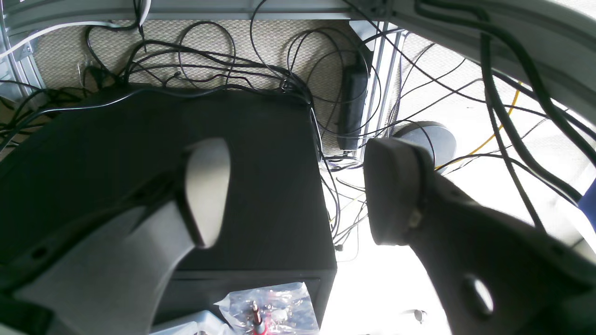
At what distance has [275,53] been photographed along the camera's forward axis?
0.372m

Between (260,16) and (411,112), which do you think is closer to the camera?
(260,16)

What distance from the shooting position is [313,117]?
0.427 metres

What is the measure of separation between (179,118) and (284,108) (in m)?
0.147

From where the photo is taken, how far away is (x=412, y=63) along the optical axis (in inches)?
15.82

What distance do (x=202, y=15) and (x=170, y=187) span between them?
1.057 feet

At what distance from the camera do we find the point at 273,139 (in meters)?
0.336

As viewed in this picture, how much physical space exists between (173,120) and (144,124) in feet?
0.117

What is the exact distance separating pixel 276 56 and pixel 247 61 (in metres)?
0.044

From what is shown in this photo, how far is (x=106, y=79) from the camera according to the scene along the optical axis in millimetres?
380

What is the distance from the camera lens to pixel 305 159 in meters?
0.319

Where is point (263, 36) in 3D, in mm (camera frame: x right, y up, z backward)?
(-56, 189, -355)

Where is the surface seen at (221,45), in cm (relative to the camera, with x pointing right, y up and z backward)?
(-11.8, 18.0, -36.4)

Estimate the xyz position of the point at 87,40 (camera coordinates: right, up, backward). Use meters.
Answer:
(-0.298, 0.180, -0.345)

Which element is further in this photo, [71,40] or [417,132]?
[417,132]

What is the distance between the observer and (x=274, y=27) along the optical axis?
348 millimetres

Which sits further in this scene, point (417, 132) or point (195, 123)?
point (417, 132)

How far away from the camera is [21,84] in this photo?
355 millimetres

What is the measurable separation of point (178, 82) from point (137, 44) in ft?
0.222

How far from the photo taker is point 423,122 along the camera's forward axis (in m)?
0.464

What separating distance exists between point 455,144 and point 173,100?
0.504 meters
